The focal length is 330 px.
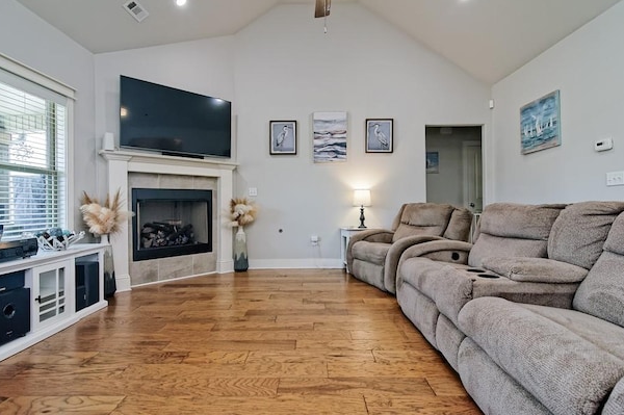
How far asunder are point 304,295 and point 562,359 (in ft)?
8.46

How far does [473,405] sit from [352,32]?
16.2 ft

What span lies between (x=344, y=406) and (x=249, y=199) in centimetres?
368

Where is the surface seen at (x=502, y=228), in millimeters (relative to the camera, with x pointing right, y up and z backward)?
(1446, -157, -2520)

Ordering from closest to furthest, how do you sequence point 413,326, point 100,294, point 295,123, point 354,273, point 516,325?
1. point 516,325
2. point 413,326
3. point 100,294
4. point 354,273
5. point 295,123

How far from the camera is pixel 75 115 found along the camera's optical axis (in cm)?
341

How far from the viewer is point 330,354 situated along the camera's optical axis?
208 cm

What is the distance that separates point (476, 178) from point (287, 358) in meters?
5.56

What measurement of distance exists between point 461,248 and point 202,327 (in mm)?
2253

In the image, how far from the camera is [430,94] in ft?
16.3

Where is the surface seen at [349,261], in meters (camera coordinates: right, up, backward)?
(0.49, -0.70, -4.28)

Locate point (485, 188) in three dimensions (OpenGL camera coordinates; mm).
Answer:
(2629, 286, -5037)

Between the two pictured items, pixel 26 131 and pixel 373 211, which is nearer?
pixel 26 131

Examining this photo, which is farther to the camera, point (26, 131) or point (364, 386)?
point (26, 131)

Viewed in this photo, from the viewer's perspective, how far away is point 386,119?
4969 millimetres

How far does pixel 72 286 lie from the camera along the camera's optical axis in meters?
2.66

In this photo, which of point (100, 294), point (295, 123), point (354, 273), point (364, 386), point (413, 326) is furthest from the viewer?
point (295, 123)

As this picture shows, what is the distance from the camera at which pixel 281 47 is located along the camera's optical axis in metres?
4.92

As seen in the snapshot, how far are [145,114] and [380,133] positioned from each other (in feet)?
10.5

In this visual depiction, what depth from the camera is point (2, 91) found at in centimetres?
257

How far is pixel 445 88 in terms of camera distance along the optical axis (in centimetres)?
497

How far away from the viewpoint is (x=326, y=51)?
496 centimetres

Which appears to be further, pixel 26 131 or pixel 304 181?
pixel 304 181
